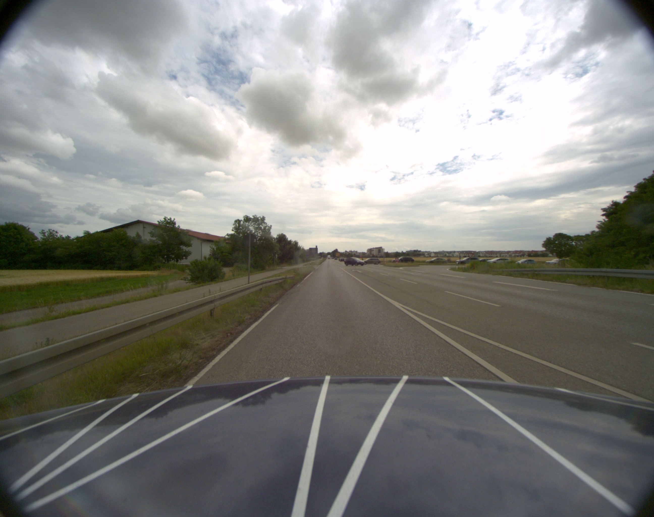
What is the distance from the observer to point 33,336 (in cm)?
589

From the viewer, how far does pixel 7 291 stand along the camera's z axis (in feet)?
50.1

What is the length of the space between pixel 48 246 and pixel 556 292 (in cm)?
5947

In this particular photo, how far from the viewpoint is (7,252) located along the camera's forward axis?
116ft

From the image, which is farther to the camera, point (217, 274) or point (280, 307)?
point (217, 274)

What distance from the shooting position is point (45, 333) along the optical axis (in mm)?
6151

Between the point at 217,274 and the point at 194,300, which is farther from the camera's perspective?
the point at 217,274

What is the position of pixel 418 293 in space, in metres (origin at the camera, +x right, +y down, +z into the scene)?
(3.92, 1.42, 9.93)

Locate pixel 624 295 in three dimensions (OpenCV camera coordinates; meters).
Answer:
(10.87, 1.27, 8.43)

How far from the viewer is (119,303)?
9.93 metres

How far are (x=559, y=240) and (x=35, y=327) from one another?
87251 millimetres

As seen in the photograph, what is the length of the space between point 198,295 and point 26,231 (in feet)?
163

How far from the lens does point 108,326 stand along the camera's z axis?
6571mm

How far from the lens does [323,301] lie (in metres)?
9.06

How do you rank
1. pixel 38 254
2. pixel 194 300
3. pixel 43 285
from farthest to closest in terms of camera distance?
pixel 38 254, pixel 43 285, pixel 194 300

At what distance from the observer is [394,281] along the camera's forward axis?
1490 cm

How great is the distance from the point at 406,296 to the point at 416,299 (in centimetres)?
68

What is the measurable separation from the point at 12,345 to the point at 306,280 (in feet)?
43.6

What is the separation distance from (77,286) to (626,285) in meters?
34.5

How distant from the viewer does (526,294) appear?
29.9 feet

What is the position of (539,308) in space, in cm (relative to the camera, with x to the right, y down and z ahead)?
(634, 141, 689)

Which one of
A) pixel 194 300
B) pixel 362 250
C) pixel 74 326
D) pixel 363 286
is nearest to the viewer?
pixel 74 326

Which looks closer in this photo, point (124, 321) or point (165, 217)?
point (124, 321)
